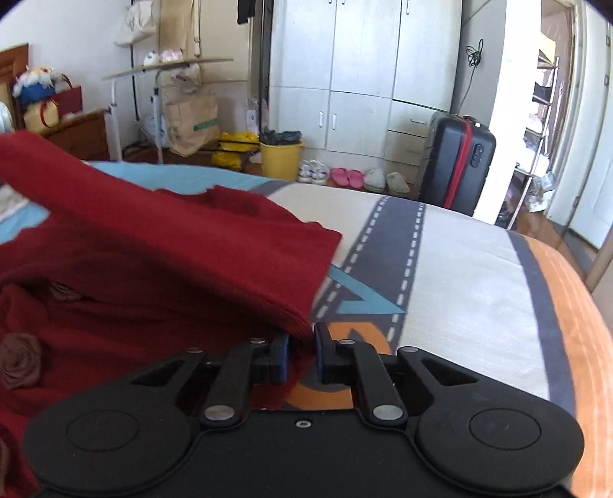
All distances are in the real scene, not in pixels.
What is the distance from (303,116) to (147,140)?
1087mm

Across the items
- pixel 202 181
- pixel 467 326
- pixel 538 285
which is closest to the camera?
pixel 467 326

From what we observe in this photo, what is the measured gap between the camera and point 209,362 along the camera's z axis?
8.2cm

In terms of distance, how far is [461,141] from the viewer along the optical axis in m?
0.731

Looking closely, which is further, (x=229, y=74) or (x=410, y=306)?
(x=229, y=74)

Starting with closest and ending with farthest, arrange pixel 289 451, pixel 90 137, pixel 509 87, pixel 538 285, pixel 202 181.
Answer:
pixel 289 451, pixel 538 285, pixel 202 181, pixel 509 87, pixel 90 137

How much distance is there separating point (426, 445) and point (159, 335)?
0.145 meters

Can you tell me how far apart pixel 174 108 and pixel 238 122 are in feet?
1.735

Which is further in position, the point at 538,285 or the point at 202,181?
the point at 202,181

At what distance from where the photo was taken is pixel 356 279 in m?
0.227

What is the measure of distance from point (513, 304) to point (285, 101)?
165.4cm

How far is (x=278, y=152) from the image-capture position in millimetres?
1335

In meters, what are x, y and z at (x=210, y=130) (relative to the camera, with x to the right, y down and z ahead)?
(-0.546, -0.772, 1.468)

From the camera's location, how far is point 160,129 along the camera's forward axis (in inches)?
56.77

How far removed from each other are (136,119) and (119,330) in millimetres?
2115

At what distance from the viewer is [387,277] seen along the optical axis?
0.232m

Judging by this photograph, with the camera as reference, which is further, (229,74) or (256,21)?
(229,74)

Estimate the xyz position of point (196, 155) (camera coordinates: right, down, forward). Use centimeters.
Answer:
(-68.4, -68.4, 162.9)

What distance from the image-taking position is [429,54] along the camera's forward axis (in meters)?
1.158

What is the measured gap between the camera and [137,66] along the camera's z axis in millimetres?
1399

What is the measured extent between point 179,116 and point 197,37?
75.7 cm

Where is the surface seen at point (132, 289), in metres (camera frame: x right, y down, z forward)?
(-0.115, 0.018, 0.165)

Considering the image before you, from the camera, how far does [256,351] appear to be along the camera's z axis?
9.2cm
